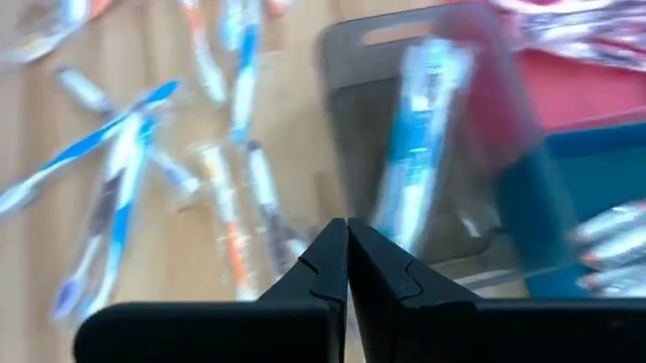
### Guess how far the surface at (364, 265) is from the lens. In mm, please.
~78 millimetres

### Not the pixel distance, the real one: how far is the surface at (364, 265) from the blue-and-white toothbrush at (416, 132)? In mm, please.
~181 millimetres

### closest to cam between the blue-and-white toothbrush at (416, 132) and the surface at (114, 74)?
the blue-and-white toothbrush at (416, 132)

### Estimate the distance that separates the surface at (188, 241) and the surface at (68, 313). In mm, please.
~107 millimetres

### distance camera the surface at (68, 313)
In mm, please.
~259 millimetres

